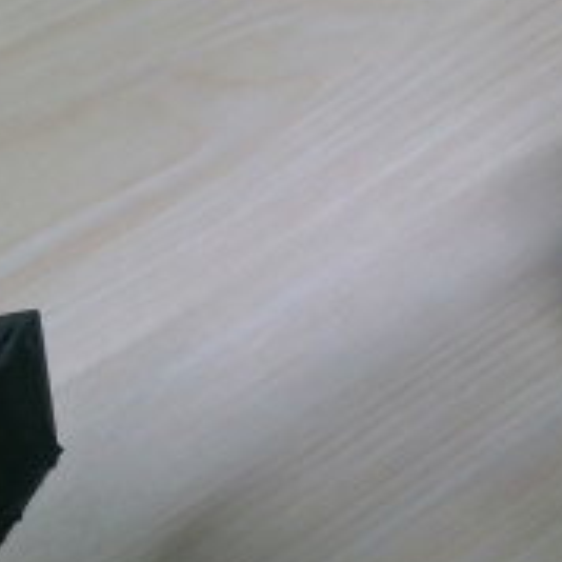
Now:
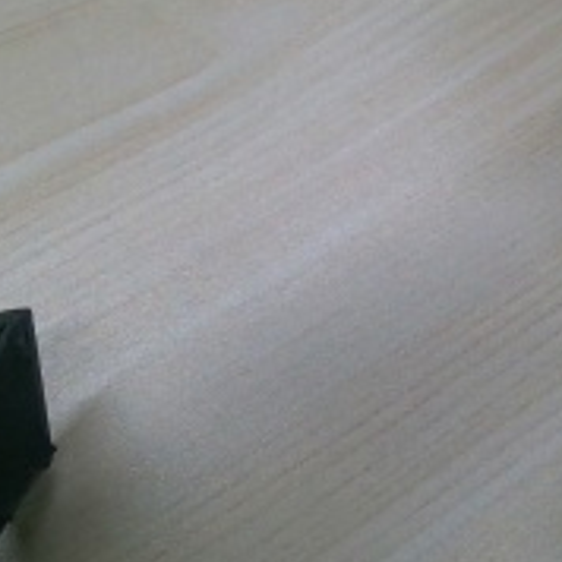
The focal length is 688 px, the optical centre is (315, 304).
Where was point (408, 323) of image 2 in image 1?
[354, 367]
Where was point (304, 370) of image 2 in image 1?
[267, 407]
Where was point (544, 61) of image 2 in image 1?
[485, 137]
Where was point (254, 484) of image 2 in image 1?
[221, 500]
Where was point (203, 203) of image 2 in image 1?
[191, 266]
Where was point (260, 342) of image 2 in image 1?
[232, 383]
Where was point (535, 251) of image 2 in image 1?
[465, 305]
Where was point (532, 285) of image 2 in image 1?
[460, 335]
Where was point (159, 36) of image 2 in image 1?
[160, 123]
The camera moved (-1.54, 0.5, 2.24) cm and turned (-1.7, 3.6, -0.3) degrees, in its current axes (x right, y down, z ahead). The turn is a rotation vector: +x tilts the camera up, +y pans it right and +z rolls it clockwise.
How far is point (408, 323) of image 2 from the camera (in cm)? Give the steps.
Same point in image 1: (354, 367)
Lens distortion: small
With the camera's turn undone = (354, 367) rotated by (1.7, -3.6, 0.3) degrees = (310, 346)
Parallax in x = 310 - 408 = -98 px
Pixels from centre = 310 - 315 = -5 px
Depth = (focal length * move right - pixels from centre * move ahead) / parallax = (688 * (-1.54) - (-5) * 2.24) / (-98) = (-1059.52 - (-11.2)) / (-98) = -1048.32 / (-98) = 10.7 cm
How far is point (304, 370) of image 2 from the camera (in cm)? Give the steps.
Same point in image 1: (267, 407)
Lens distortion: small
With the camera's turn undone = (267, 407) rotated by (1.7, -3.6, 0.3) degrees = (223, 386)
Parallax in x = 223 - 304 = -81 px
Pixels from centre = 223 - 315 = -92 px
Depth = (focal length * move right - pixels from centre * move ahead) / parallax = (688 * (-1.54) - (-92) * 2.24) / (-81) = (-1059.52 - (-206.08)) / (-81) = -853.44 / (-81) = 10.5 cm
